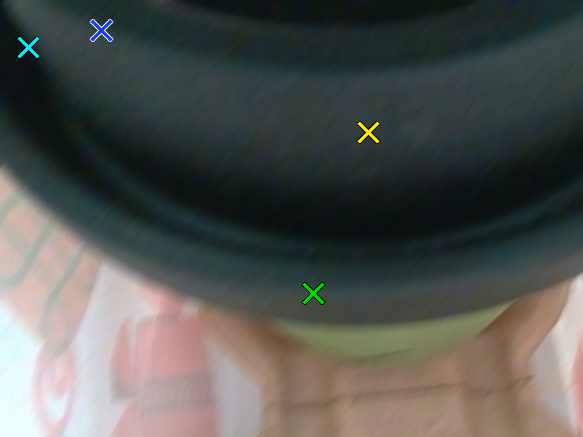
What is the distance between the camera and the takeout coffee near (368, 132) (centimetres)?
5.0 cm
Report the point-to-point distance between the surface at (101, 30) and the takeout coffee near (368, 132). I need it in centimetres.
2.2 cm
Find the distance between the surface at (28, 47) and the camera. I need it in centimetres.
7.3 cm
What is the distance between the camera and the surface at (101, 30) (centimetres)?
5.1 cm
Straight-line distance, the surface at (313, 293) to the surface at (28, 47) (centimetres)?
4.3 cm
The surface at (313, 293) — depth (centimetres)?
5.5 cm
